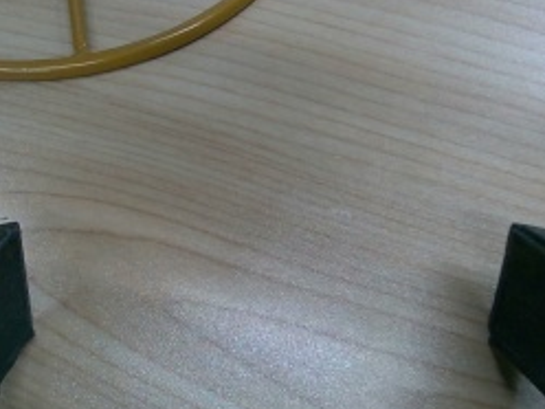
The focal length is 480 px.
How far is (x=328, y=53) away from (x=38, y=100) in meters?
0.077

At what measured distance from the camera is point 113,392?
86 millimetres

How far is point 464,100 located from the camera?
127 millimetres

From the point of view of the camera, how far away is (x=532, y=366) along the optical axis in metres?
0.080

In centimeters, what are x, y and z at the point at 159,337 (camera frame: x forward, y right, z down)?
(9.2, -2.2, 2.6)

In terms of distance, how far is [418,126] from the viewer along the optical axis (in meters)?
0.122

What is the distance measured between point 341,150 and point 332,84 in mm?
20

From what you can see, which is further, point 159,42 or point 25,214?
point 159,42

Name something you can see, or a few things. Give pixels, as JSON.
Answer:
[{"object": "gold ring", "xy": [49, 67]}]

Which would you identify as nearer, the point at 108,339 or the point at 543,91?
the point at 108,339

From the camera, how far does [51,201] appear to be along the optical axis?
0.103 m

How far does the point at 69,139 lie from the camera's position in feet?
0.363

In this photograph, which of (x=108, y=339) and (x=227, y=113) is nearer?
(x=108, y=339)

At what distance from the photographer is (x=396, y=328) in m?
0.098

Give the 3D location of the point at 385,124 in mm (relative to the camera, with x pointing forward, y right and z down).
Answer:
(121, 27, -20)

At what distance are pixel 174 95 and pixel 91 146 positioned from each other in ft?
0.081

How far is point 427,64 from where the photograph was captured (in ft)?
0.431

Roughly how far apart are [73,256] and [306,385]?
0.178ft
